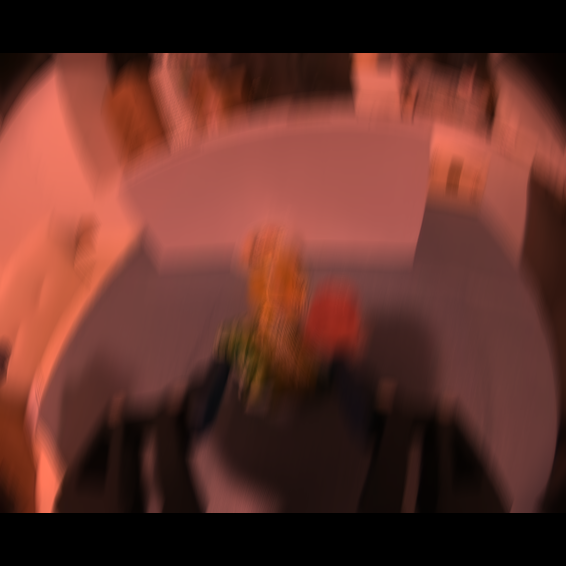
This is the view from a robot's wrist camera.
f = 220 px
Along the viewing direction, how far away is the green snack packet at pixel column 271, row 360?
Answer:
Approx. 10.1 centimetres.
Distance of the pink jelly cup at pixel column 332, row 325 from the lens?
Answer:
Approx. 11.5 centimetres.
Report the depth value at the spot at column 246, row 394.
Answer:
Approx. 9.7 centimetres.
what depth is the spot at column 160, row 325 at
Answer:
Approx. 17.5 centimetres.
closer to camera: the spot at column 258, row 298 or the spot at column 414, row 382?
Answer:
The spot at column 414, row 382.
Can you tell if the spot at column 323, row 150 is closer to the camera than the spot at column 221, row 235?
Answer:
Yep.
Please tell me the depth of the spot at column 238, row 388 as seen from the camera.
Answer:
Approx. 12.7 centimetres.
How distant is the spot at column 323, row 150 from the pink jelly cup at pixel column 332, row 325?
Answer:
Approx. 11.1 centimetres.
